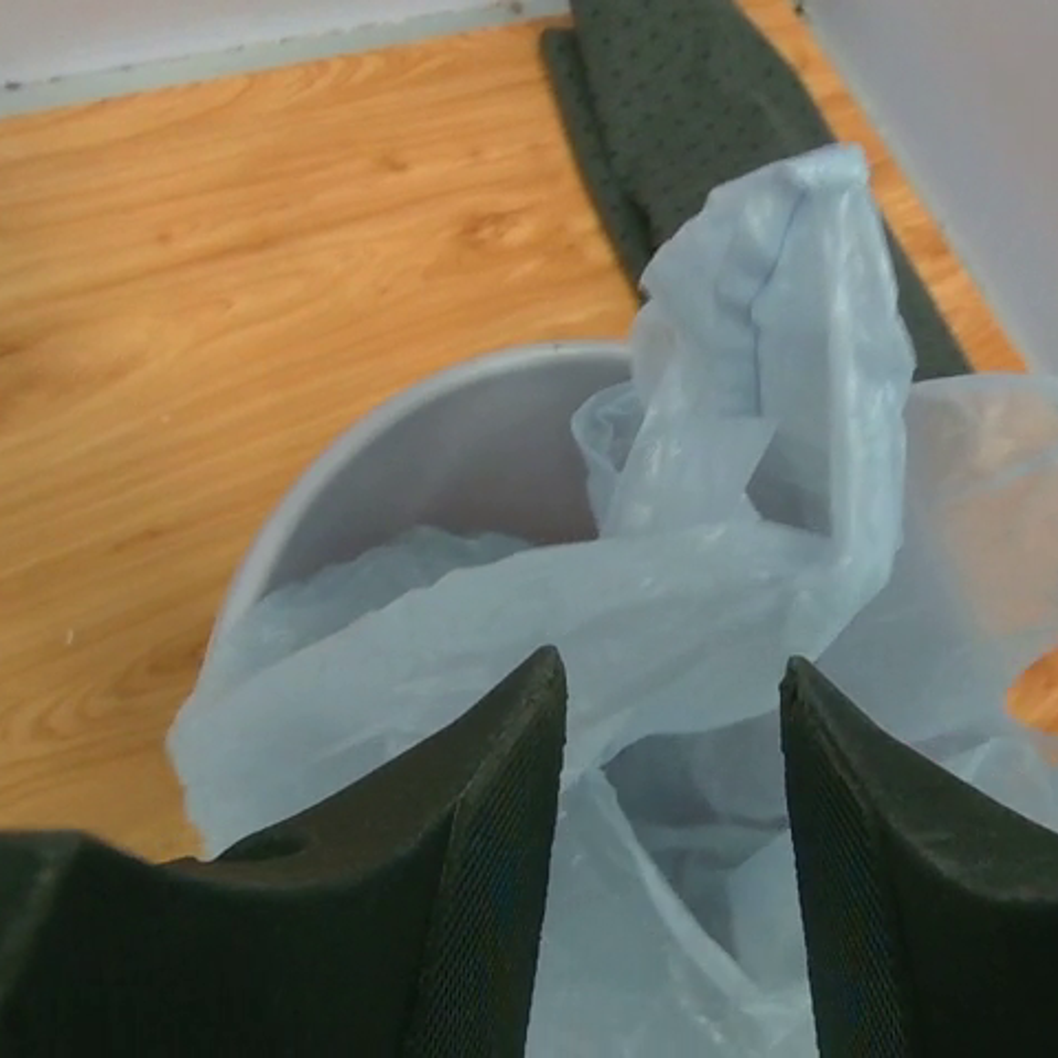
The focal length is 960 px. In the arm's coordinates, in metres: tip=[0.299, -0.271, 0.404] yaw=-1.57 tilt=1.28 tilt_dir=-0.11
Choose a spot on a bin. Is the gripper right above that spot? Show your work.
Bin: at (384, 441)
Spot straight below the gripper: (408, 840)
Error right in the image ~ -0.045 m
Error up in the image ~ 0.089 m
Image right, in the arm's axes = (cos(yaw), sin(yaw)) = (cos(-1.57), sin(-1.57)) = (0.001, -1.000)
Image up, in the arm's axes = (-sin(yaw), cos(yaw)) = (1.000, 0.001)
Move = error right * image right + error up * image up = -0.045 * (0.001, -1.000) + 0.089 * (1.000, 0.001) = (0.089, 0.045) m
Target = tip + move = (0.299, -0.271) + (0.089, 0.045) = (0.388, -0.226) m
Distance to move = sqrt(0.089**2 + 0.045**2) = 0.100 m
Lined up (within 0.02 m)? 0.100 >= 0.02, so no
